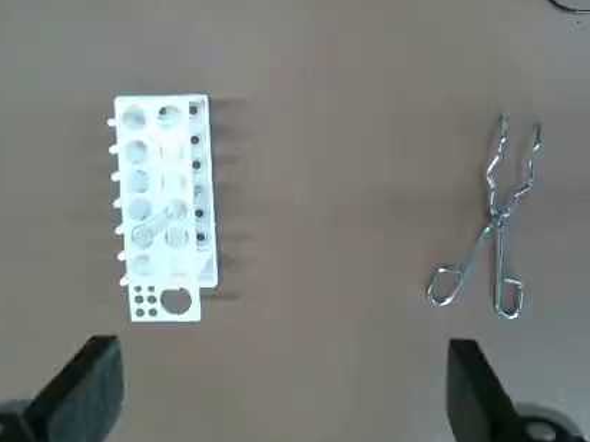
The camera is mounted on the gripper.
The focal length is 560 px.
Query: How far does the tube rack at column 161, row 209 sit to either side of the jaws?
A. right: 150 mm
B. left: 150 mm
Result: B
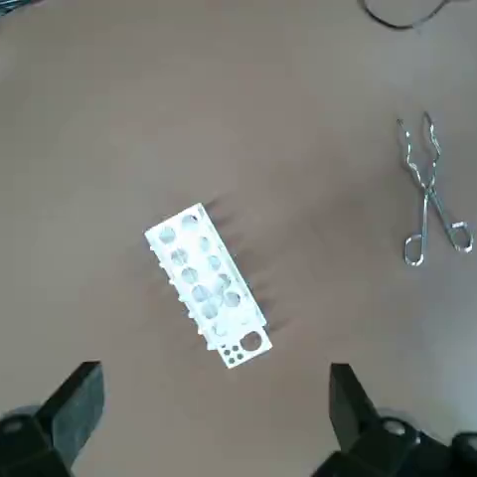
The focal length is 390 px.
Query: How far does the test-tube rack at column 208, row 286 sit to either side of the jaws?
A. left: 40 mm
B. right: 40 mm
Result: A
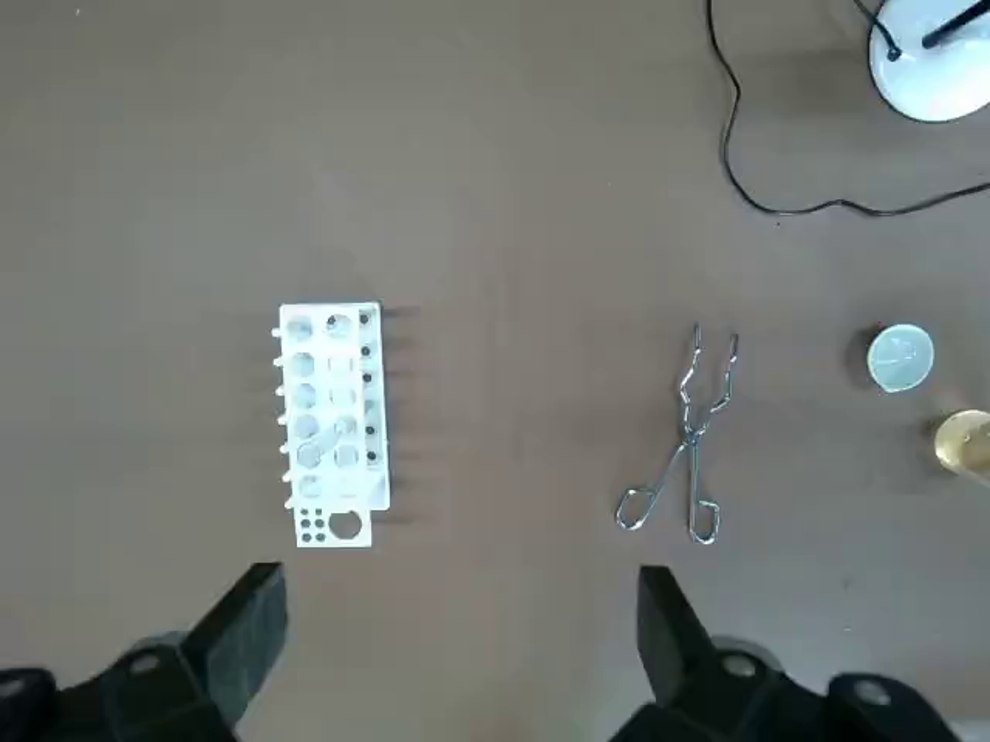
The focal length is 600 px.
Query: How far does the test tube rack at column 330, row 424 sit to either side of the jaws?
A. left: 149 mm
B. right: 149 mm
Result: A
